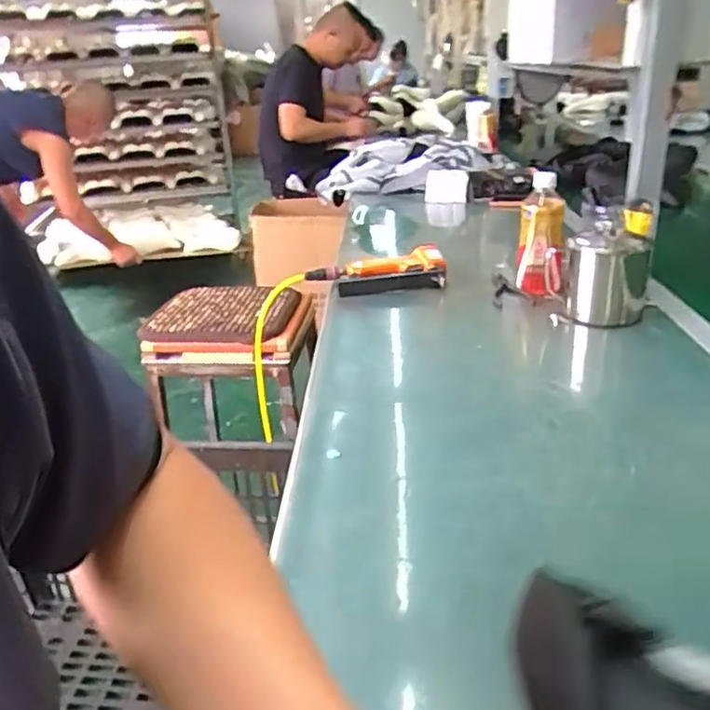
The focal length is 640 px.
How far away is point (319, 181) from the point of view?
2.648m

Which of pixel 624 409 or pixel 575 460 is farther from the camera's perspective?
pixel 624 409

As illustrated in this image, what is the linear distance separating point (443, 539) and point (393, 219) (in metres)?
1.188

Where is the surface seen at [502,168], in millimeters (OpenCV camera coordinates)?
(377, -477, 1625)

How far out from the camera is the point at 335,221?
2428 millimetres

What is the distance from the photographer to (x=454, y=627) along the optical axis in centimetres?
44.4

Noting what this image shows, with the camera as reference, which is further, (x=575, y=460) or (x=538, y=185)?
(x=538, y=185)

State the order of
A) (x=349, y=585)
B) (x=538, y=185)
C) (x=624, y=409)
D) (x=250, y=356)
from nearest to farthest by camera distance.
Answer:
(x=349, y=585) < (x=624, y=409) < (x=538, y=185) < (x=250, y=356)

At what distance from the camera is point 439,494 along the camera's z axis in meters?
0.568

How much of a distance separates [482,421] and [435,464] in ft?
0.336

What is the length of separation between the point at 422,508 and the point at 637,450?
0.753 feet

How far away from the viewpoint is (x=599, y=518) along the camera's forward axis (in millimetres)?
539

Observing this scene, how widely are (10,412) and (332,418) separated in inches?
20.49

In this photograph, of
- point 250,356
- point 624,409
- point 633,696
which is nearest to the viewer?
point 633,696

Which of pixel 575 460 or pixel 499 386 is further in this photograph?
pixel 499 386

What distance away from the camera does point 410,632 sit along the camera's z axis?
44.8 cm

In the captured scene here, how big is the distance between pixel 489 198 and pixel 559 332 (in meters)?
0.767

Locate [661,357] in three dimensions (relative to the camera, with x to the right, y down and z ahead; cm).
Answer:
(38.0, 0.3, 79.0)

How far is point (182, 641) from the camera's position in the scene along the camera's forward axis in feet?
0.969

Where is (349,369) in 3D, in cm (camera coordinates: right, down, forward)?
(-0.7, 1.9, 82.3)

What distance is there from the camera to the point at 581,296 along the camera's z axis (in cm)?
88.9

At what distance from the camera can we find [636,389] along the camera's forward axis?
0.748 meters

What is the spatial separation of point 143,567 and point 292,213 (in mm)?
2451
